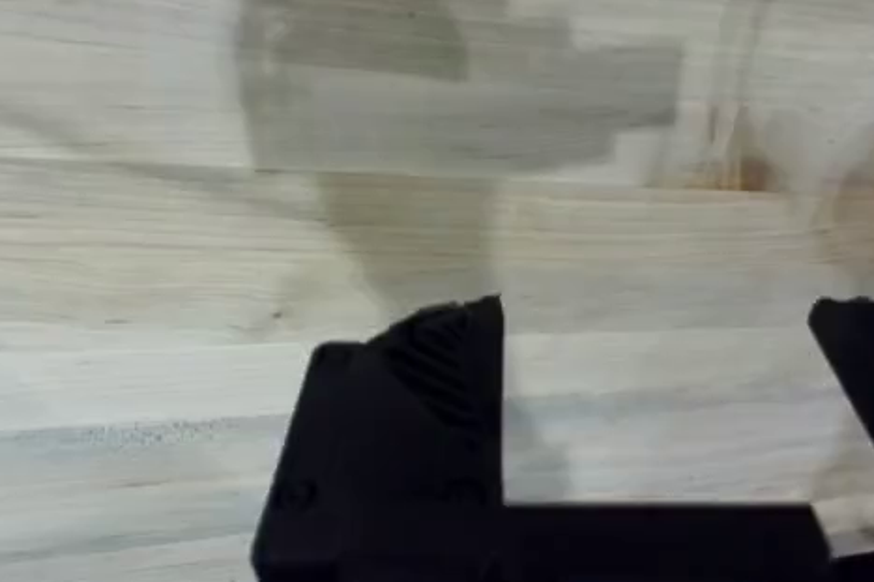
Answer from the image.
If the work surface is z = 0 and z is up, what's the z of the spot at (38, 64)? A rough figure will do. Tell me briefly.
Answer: Its height is 0.00 meters.
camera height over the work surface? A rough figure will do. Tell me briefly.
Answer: It's 0.29 meters up.
